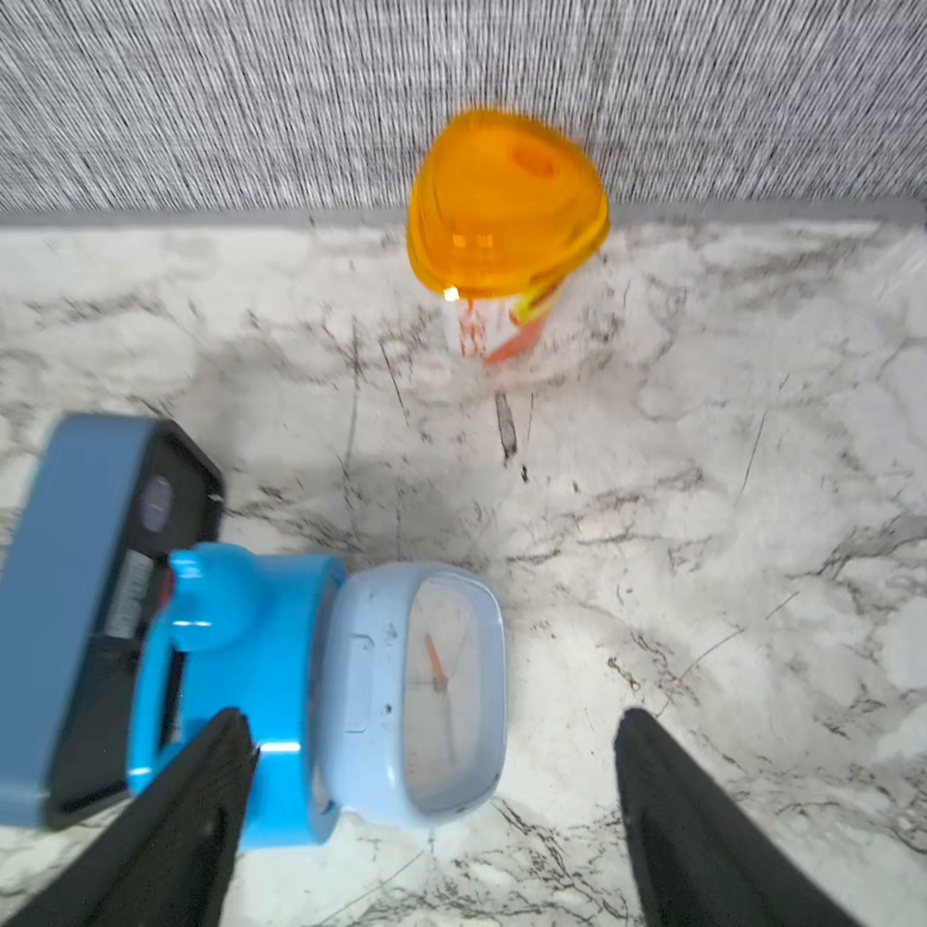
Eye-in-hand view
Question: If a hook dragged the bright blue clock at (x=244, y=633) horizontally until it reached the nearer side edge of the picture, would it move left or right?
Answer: Left.

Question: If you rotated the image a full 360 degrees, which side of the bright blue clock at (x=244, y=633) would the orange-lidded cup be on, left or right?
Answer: Right.

